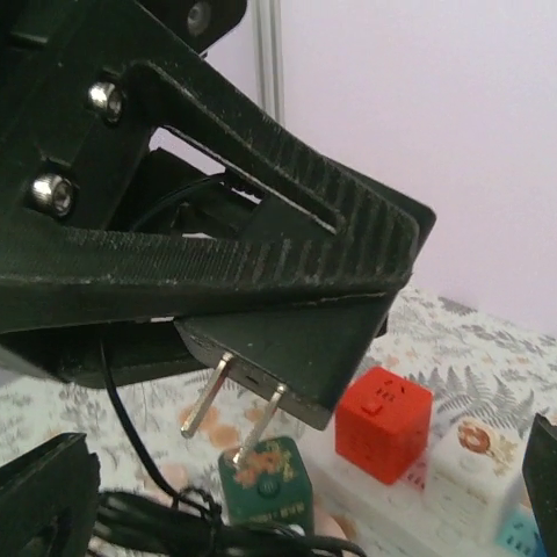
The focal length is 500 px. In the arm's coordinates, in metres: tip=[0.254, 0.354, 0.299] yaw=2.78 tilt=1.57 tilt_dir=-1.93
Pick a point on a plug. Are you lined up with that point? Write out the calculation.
Plug: at (471, 496)
Going straight down, the gripper lands at: (322, 460)
Error right in the picture ≈ 0.096 m
Error up in the picture ≈ 0.169 m (measured parallel to the ground, though from here the point appears below the landing spot)
Picture right, in the arm's axes = (cos(yaw), sin(yaw)) = (cos(2.78), sin(2.78)) = (-0.935, 0.354)
Picture up, in the arm's axes = (-sin(yaw), cos(yaw)) = (-0.354, -0.935)
Move = error right · picture right + error up · picture up = 0.096 · (-0.935, 0.354) + 0.169 · (-0.354, -0.935) = (-0.150, -0.124) m
New position = tip + move = (0.254, 0.354) + (-0.150, -0.124) = (0.104, 0.230) m
Length of the move = √((-0.150)² + (-0.124)²) = 0.195 m
Lined up (within 0.02 m)? 0.195 ≥ 0.02, so no
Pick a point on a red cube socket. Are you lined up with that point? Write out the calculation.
Red cube socket: at (383, 412)
Going straight down, the gripper lands at: (322, 460)
Error right in the picture ≈ 0.043 m
Error up in the picture ≈ 0.233 m
Picture right, in the arm's axes = (cos(yaw), sin(yaw)) = (cos(2.78), sin(2.78)) = (-0.935, 0.354)
Picture up, in the arm's axes = (-sin(yaw), cos(yaw)) = (-0.354, -0.935)
Move = error right · picture right + error up · picture up = 0.043 · (-0.935, 0.354) + 0.233 · (-0.354, -0.935) = (-0.123, -0.203) m
New position = tip + move = (0.254, 0.354) + (-0.123, -0.203) = (0.131, 0.151) m
Length of the move = √((-0.123)² + (-0.203)²) = 0.237 m
Lined up (within 0.02 m)? 0.237 ≥ 0.02, so no
